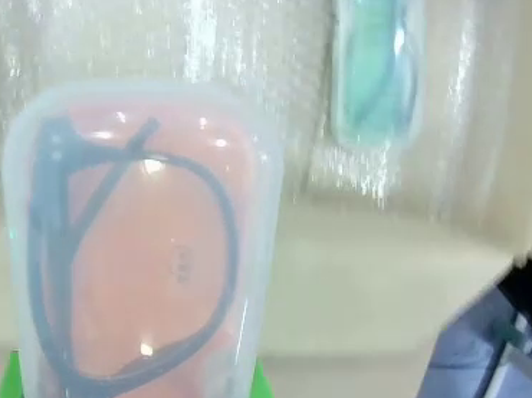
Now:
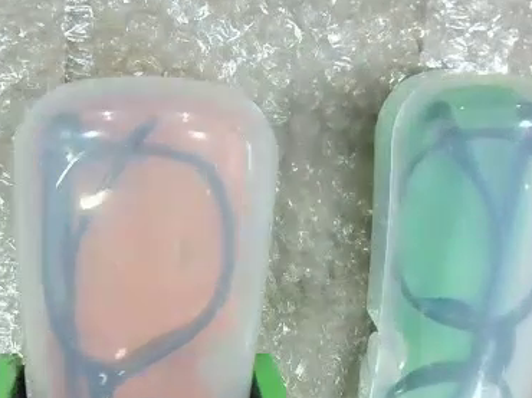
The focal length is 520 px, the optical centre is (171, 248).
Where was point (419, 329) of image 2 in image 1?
[357, 14]
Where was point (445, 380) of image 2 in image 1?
[375, 44]
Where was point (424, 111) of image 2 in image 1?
out of view
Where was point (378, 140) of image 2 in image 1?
out of view
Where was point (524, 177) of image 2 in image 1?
out of view
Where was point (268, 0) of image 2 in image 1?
out of view
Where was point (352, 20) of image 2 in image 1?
out of view
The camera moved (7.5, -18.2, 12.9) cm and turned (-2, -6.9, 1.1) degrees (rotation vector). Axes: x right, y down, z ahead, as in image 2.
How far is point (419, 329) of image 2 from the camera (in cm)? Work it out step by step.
Match in image 1: (357, 14)
Lens distortion: too large to triangulate
Depth by eye ≈ 13.8 cm
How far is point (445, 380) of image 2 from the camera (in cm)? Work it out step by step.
Match in image 1: (375, 44)
Lens distortion: too large to triangulate
Depth by eye ≈ 14.3 cm
